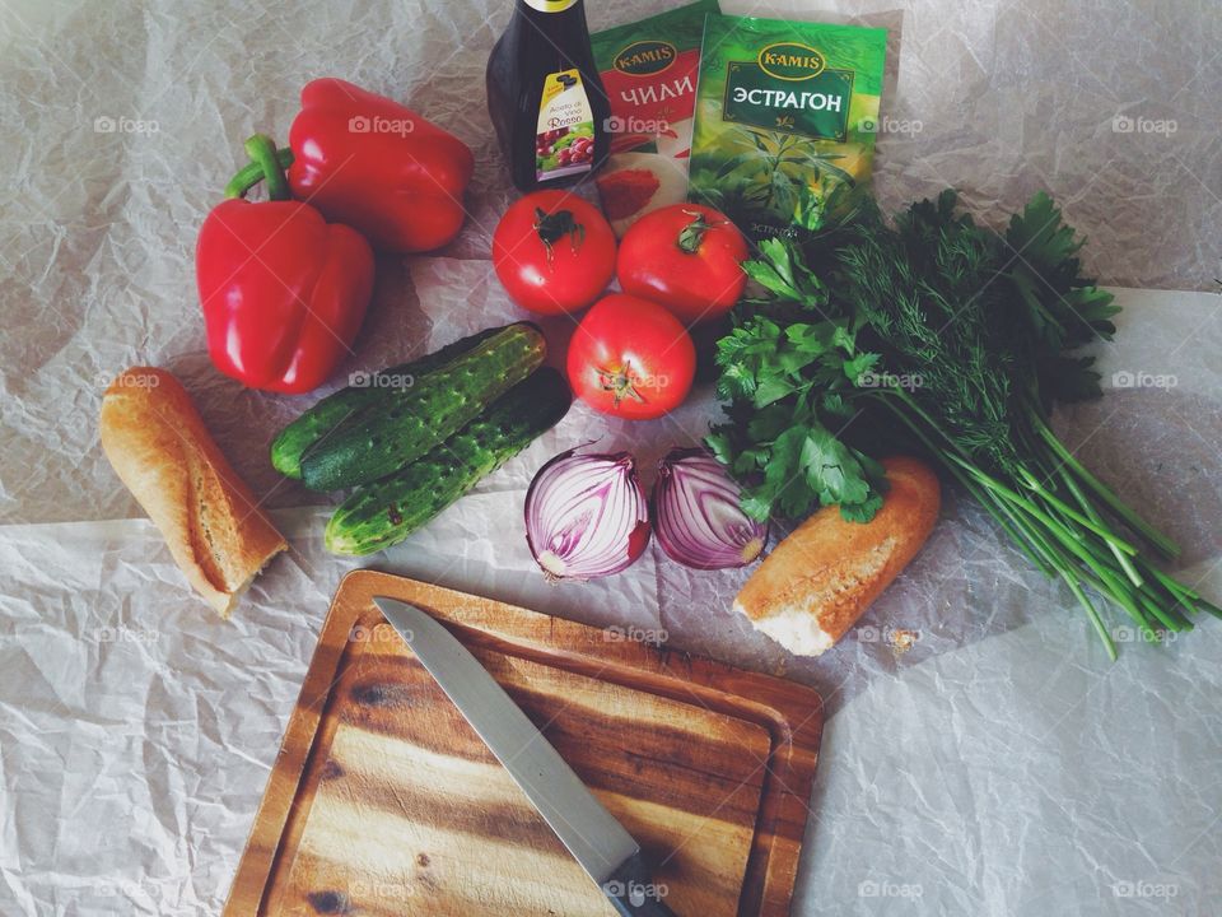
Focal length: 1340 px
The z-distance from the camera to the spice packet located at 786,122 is 72.4 cm.
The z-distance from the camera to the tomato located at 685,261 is 64.8 cm.
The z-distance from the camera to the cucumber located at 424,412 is 64.6 cm.
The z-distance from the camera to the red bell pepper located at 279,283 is 64.4 cm.
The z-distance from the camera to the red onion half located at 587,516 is 64.2 cm.
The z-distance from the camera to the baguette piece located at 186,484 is 64.4 cm.
